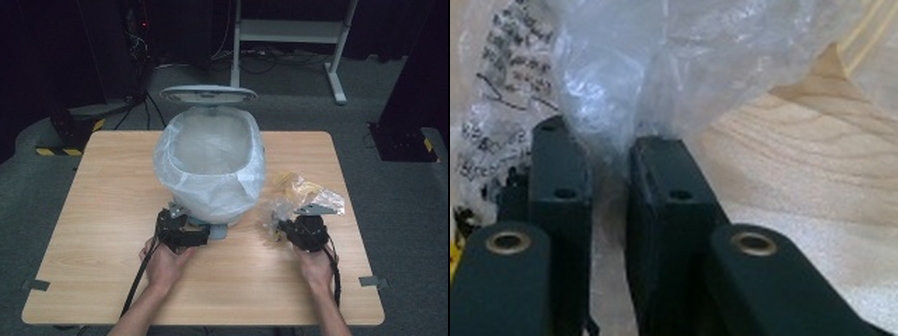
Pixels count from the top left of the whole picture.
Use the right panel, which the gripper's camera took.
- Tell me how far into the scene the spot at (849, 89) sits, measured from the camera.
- 169 millimeters
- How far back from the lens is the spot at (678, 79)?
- 106 millimeters
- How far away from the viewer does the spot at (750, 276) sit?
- 70 millimeters
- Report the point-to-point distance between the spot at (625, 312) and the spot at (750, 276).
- 43 millimeters
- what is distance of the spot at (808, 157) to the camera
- 157 millimeters
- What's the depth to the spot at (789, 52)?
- 118 millimeters
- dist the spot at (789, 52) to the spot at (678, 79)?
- 27 millimeters
